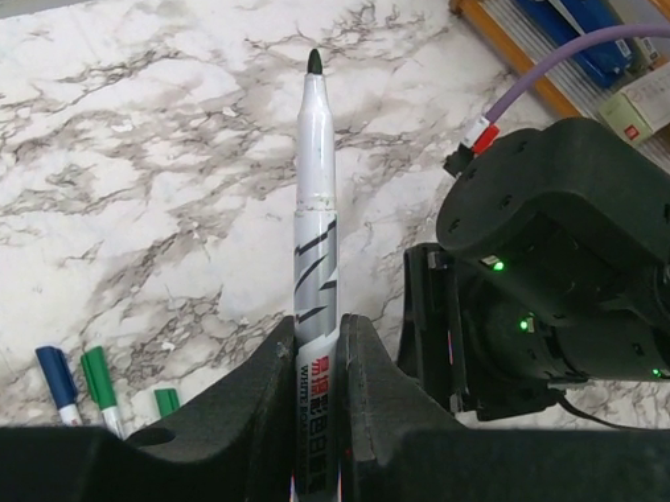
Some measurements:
what's the real distance pixel 184,91 to pixel 517,398
In cm, please.
=> 35.6 centimeters
Is the distance from the camera to pixel 517,398 smaller than the distance from the camera to pixel 74,320?
=> Yes
Okay, how far behind pixel 542,345 does pixel 184,91 sit? In cm, please.
=> 22.1 centimeters
